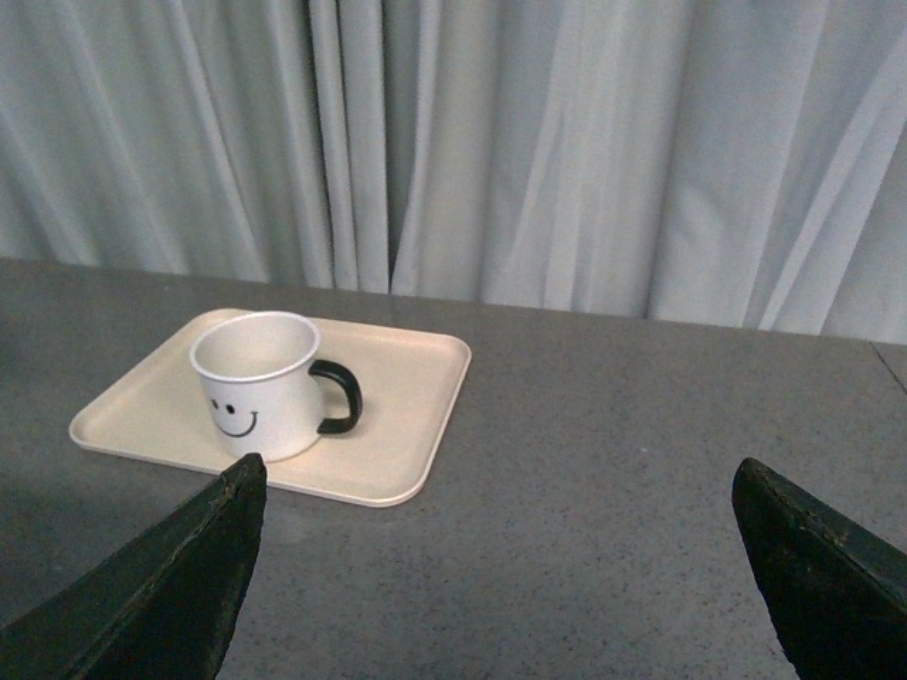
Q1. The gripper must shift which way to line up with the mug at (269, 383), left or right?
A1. left

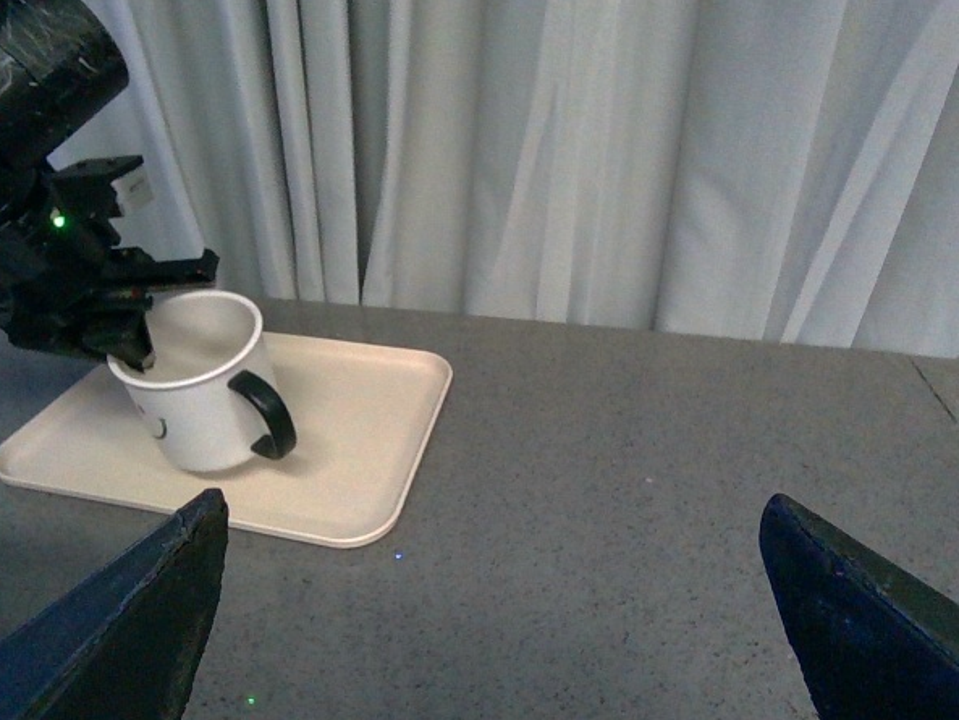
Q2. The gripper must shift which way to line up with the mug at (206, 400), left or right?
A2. left

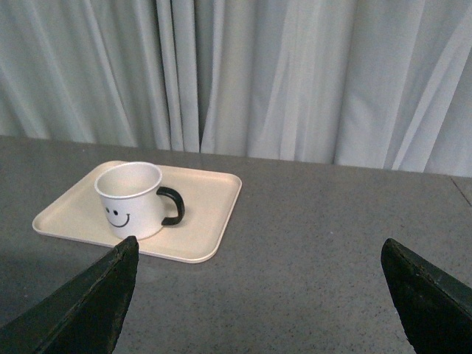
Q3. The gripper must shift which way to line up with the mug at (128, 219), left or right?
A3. left

